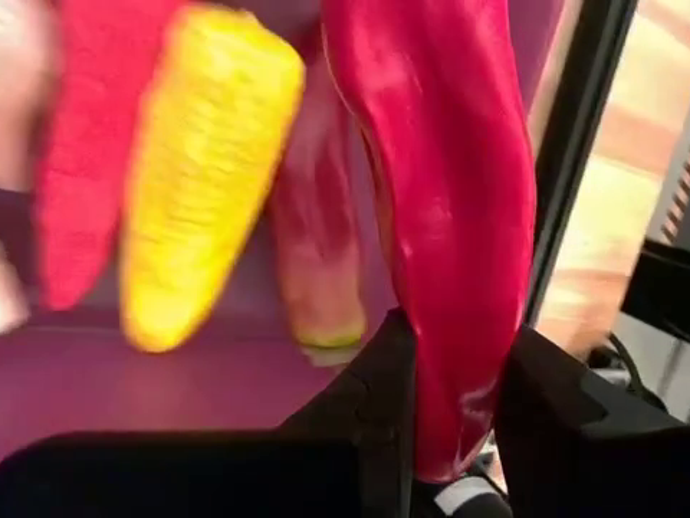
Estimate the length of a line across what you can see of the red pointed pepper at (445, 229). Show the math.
True span ≈ 2.9 cm
Opposite edges: (385, 240), (534, 215)
Apparent span = √((534 − 385)² + (240 − 215)²) = 151 px
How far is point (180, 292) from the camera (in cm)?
15.8
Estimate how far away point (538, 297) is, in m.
0.270
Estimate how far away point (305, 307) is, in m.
0.182
